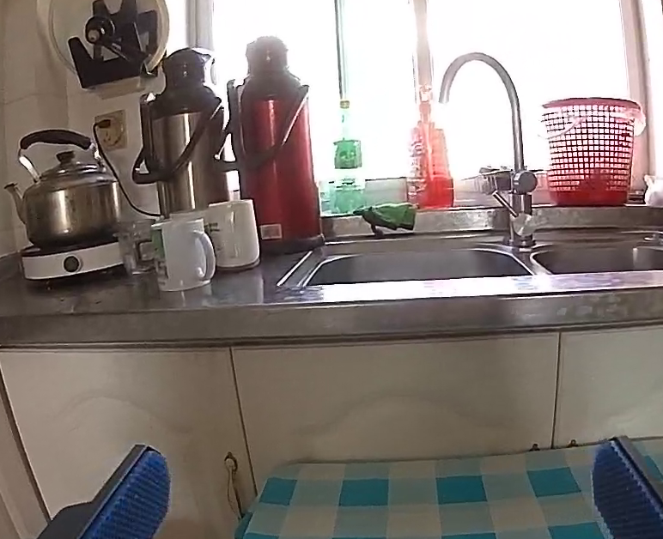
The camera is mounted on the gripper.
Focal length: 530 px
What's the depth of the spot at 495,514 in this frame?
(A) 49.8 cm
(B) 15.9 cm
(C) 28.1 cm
A
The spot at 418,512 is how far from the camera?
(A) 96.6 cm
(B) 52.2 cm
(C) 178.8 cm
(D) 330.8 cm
B
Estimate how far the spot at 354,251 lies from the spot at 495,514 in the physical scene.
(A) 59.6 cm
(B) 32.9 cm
A
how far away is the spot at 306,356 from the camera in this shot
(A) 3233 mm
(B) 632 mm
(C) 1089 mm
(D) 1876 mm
B
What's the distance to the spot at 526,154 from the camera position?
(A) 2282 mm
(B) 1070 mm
B
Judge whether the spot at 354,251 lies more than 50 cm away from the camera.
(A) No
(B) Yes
B
